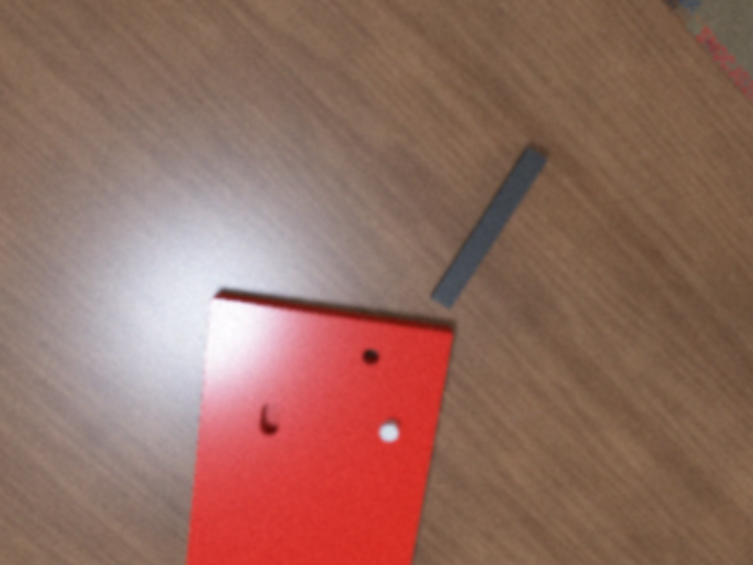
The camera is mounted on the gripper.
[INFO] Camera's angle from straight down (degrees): 16
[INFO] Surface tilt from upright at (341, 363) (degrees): 90
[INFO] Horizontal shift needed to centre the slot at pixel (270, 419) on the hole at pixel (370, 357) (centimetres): 7.1
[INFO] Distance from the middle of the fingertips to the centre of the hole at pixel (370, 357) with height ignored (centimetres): 8.1
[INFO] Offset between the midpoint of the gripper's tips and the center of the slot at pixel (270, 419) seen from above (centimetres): 14.0
